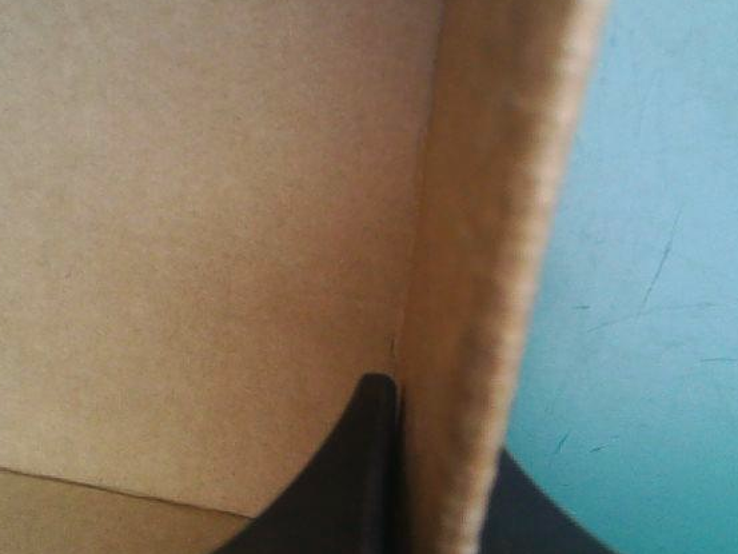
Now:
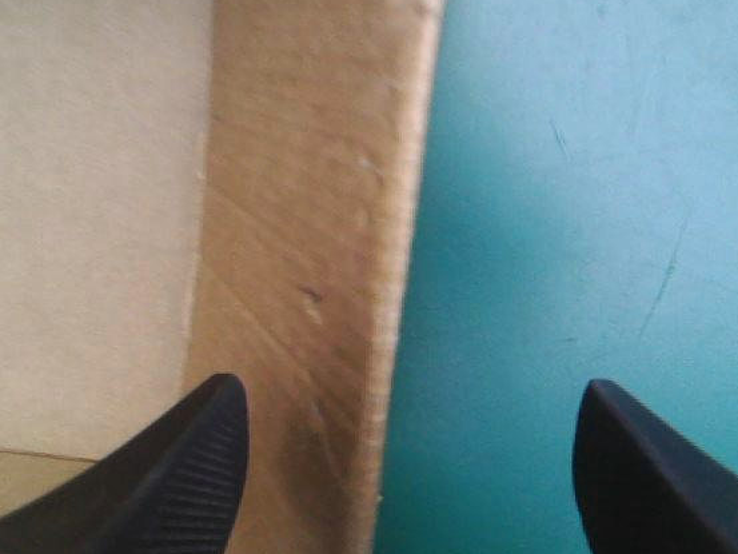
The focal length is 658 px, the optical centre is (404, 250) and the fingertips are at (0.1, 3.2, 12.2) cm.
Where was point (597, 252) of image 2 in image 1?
[608, 235]
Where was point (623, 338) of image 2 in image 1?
[628, 308]
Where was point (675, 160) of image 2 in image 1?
[672, 163]
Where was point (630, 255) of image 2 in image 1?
[635, 238]
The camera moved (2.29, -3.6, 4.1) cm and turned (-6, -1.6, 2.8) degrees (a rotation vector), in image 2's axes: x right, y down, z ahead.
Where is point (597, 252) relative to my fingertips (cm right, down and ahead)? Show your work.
Same point in image 1: (608, 235)
Lens distortion: small
Corrected for the turn = (608, 235) rotated by (6, 1.6, -2.8) degrees = (628, 155)
Shift in y = 155 − 252 = -97 px
Pixels from centre = 155 − 250 = -95 px
Depth = (focal length × move down − pixels from centre × move ahead) / shift = (658 × (-3.6) − (-95) × 4.1) / (-97) = (-2368.8 − (-389.5)) / (-97) = -1979.3 / (-97) = 20.4 cm
Right of the camera = (x − centre x) × depth / focal length = (597 − 404) × 20.4 / 658 = 6.0 cm
Down from the camera = (y − centre y) × depth / focal length = (252 − 250) × 20.4 / 658 = 0.1 cm
Offset = (right, down, depth) − fingertips = (6.0, 0.1, 20.4) − (0.1, 3.2, 12.2) = (5.9, -3.1, 8.2) cm
Would the fingertips close on that exact spot? no
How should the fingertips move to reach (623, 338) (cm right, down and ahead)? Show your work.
Same point in image 1: (628, 308)
Lens distortion: small
Corrected for the turn = (628, 308) rotated by (6, 1.6, -2.8) degrees = (649, 228)
Shift in y = 228 − 338 = -110 px
Pixels from centre = 228 − 250 = -22 px
Depth = (focal length × move down − pixels from centre × move ahead) / shift = (658 × (-3.6) − (-22) × 4.1) / (-110) = (-2368.8 − (-90.2)) / (-110) = -2278.6 / (-110) = 20.7 cm
Right of the camera = (x − centre x) × depth / focal length = (623 − 404) × 20.7 / 658 = 6.9 cm
Down from the camera = (y − centre y) × depth / focal length = (338 − 250) × 20.7 / 658 = 2.8 cm
Offset = (right, down, depth) − fingertips = (6.9, 2.8, 20.7) − (0.1, 3.2, 12.2) = (6.8, -0.4, 8.5) cm
Would the fingertips close on that exact spot? no
